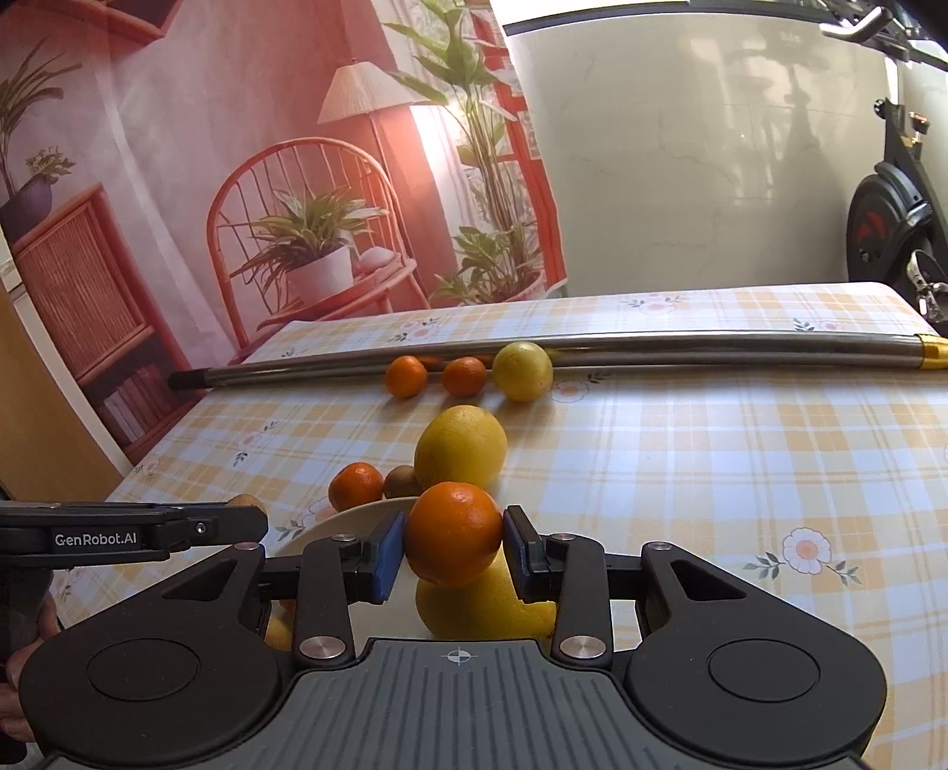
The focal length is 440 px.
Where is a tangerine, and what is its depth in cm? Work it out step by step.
Pixel: (452, 528)
Edge pixels: (443, 585), (462, 482)
Size in pixels = √((462 - 443)² + (585 - 482)²) = 105 px
Physical size ≈ 3.2 cm
Distance from the camera = focal length · physical size / size in pixels = 440 · 3.2 / 105 = 13.4 cm
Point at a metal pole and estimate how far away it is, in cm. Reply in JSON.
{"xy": [640, 349], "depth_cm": 32.7}
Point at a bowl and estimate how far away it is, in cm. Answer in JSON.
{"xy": [396, 618], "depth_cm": 21.8}
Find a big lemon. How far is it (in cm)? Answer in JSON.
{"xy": [485, 608], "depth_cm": 16.1}
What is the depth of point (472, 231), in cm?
101.2
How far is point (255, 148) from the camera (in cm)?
64.9
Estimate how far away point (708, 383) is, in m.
0.296
